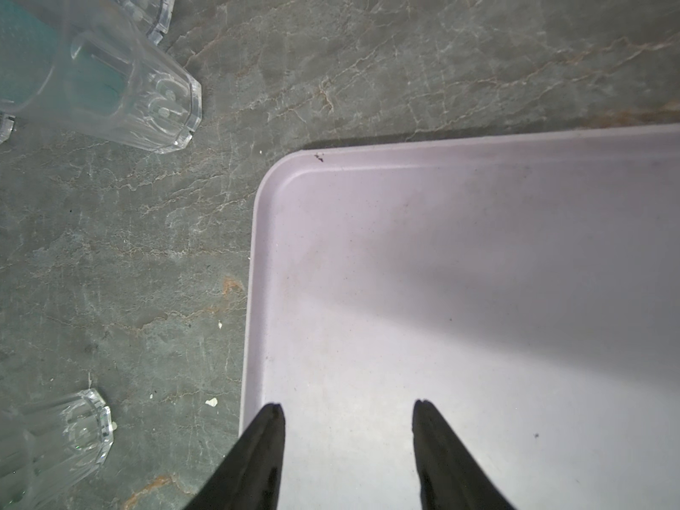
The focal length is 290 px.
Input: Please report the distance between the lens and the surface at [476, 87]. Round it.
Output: 6 in.
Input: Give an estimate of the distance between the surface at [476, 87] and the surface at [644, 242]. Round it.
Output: 4 in.
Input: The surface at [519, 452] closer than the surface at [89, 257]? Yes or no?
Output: Yes.
